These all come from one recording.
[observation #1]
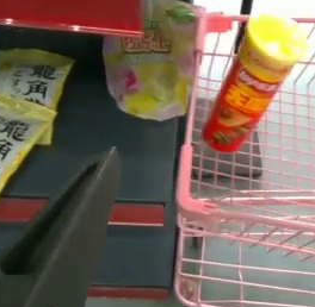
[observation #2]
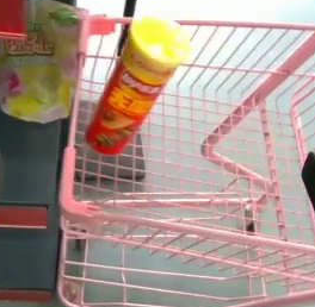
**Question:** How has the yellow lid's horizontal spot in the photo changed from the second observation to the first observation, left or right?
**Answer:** right

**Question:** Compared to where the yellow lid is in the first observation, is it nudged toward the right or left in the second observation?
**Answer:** left

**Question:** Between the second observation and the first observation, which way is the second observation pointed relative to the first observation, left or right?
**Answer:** right

